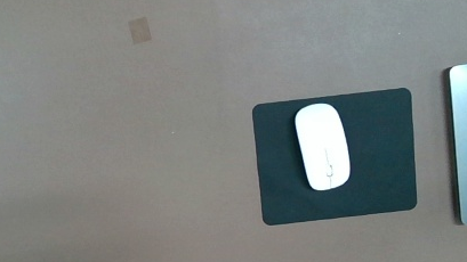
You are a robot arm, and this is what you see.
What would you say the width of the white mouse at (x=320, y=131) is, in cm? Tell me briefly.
The white mouse at (x=320, y=131) is approximately 5.7 cm in width.

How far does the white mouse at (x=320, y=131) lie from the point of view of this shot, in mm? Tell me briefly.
The z-distance from the camera to the white mouse at (x=320, y=131) is 561 mm.

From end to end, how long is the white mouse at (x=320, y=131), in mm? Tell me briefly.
The longest visible dimension of the white mouse at (x=320, y=131) is 109 mm.

